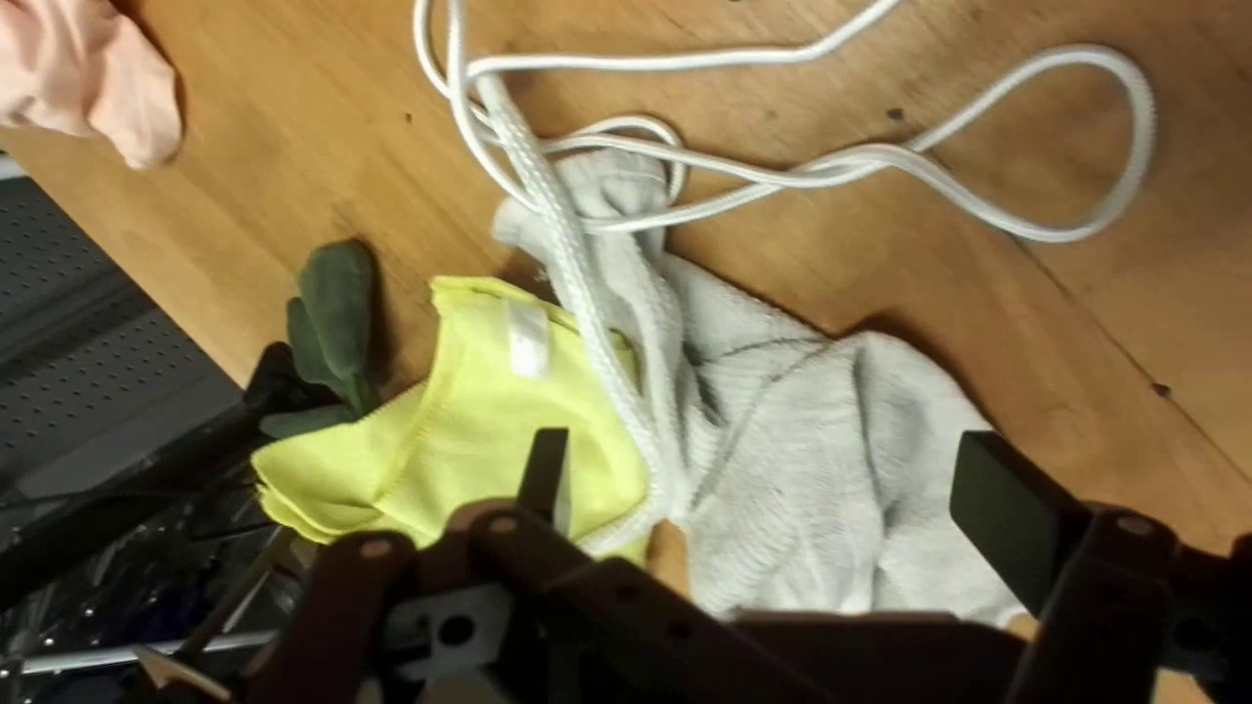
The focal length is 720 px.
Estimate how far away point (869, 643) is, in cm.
9.1
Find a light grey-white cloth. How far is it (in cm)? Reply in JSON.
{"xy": [810, 421], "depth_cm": 30.6}
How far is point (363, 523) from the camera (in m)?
0.386
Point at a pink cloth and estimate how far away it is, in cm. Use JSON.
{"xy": [84, 69], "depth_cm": 41.0}
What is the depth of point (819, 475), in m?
0.308
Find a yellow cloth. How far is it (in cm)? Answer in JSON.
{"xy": [380, 472], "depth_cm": 38.5}
